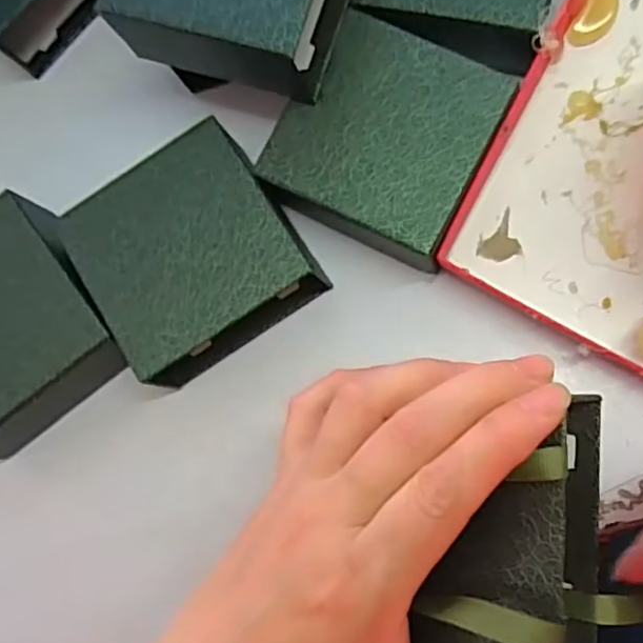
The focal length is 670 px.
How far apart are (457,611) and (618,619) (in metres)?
0.067

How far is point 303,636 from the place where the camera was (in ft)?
0.638

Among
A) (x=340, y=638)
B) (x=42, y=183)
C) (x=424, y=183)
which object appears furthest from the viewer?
(x=42, y=183)

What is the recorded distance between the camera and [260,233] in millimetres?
316

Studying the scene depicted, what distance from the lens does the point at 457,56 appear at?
1.009 feet

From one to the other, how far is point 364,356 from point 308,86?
5.01 inches

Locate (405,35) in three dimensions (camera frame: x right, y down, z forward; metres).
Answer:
(0.041, -0.130, 0.317)

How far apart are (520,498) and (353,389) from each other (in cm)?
6.4

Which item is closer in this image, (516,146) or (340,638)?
(340,638)

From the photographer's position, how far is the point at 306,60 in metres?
0.325

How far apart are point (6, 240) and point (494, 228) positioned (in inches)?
8.90

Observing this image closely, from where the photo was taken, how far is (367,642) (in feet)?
0.632

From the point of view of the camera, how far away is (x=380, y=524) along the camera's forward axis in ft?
0.628

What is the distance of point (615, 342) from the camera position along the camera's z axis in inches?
11.54

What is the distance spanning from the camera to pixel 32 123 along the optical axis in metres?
0.421

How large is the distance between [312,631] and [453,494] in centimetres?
6.0

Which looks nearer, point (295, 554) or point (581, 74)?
point (295, 554)

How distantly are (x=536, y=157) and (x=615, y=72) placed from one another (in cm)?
5.4

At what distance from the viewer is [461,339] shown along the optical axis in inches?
12.58

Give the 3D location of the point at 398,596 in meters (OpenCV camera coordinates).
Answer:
(0.023, 0.080, 0.187)

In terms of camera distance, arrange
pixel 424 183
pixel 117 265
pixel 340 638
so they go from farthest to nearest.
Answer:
pixel 117 265 → pixel 424 183 → pixel 340 638

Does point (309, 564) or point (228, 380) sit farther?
point (228, 380)

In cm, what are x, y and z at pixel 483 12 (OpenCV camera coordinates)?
(7.6, -14.0, 30.9)
